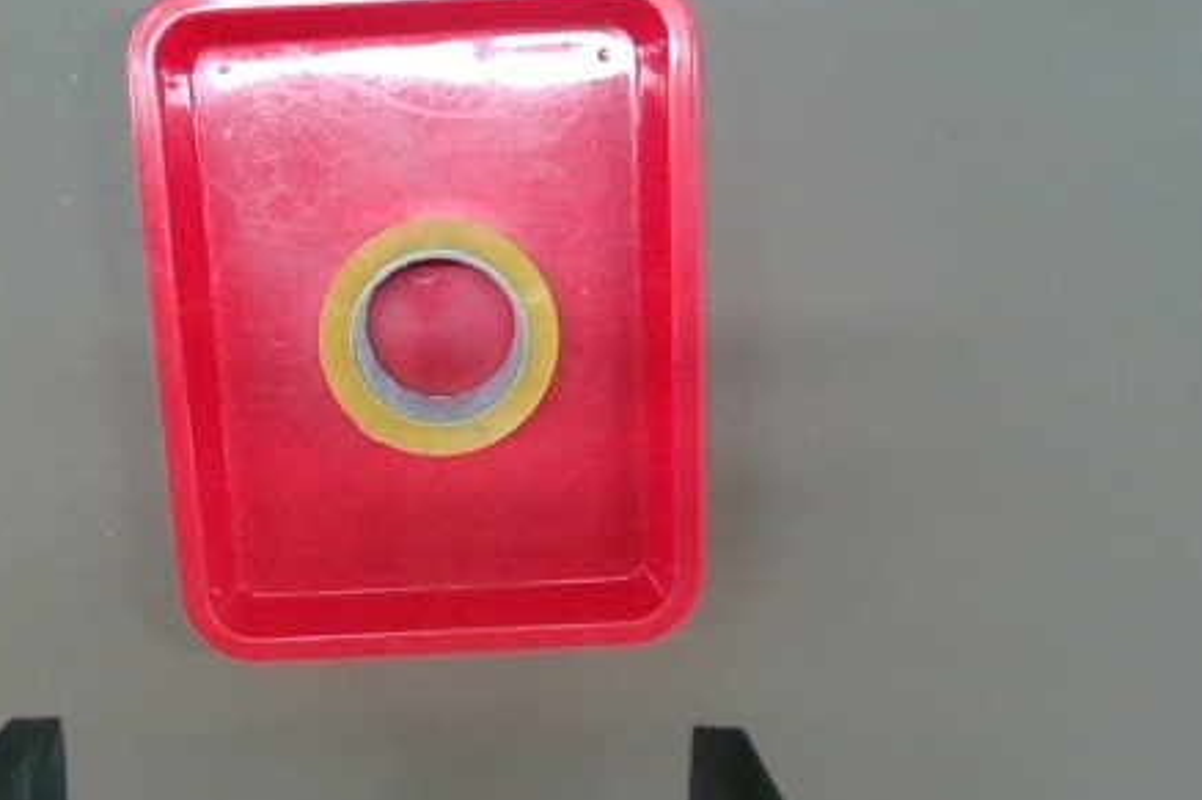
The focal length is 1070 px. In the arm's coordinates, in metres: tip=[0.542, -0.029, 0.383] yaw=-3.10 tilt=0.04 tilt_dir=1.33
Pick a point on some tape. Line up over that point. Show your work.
Tape: pixel (411, 421)
Spot straight below the gripper: (437, 367)
Gap right in the image: about -0.012 m
Gap up in the image: about -0.019 m
Image right, in the arm's axes = (cos(yaw), sin(yaw)) = (cos(-3.10), sin(-3.10)) = (-0.999, -0.042)
Image up, in the arm's axes = (-sin(yaw), cos(yaw)) = (0.042, -0.999)
Move = gap right * image right + gap up * image up = -0.012 * (-0.999, -0.042) + (-0.019) * (0.042, -0.999) = (0.011, 0.019) m
Goal = tip + move = (0.542, -0.029) + (0.011, 0.019) = (0.553, -0.010) m
Length of the move = sqrt(0.011^2 + 0.019^2) = 0.022 m
Lined up before the move (within 0.02 m)? 0.022 >= 0.02, so no
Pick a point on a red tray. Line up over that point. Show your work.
Red tray: pixel (424, 196)
Spot straight below the gripper: (437, 367)
Gap right in the image: about -0.004 m
Gap up in the image: about 0.086 m
Image right, in the arm's axes = (cos(yaw), sin(yaw)) = (cos(-3.10), sin(-3.10)) = (-0.999, -0.042)
Image up, in the arm's axes = (-sin(yaw), cos(yaw)) = (0.042, -0.999)
Move = gap right * image right + gap up * image up = -0.004 * (-0.999, -0.042) + 0.086 * (0.042, -0.999) = (0.008, -0.086) m
Goal = tip + move = (0.542, -0.029) + (0.008, -0.086) = (0.550, -0.115) m
Length of the move = sqrt(0.008^2 + (-0.086)^2) = 0.086 m
Lined up before the move (within 0.02 m)? 0.086 >= 0.02, so no
